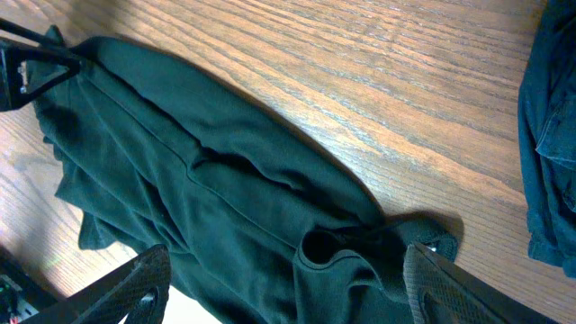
Question: distance left right from fingers to the soft black garment at (193,178)?
Answer: 9.3 cm left

Question: What distance along the pointing axis separates the jaws from the soft black garment at (193,178)?
Answer: approximately 18.4 cm

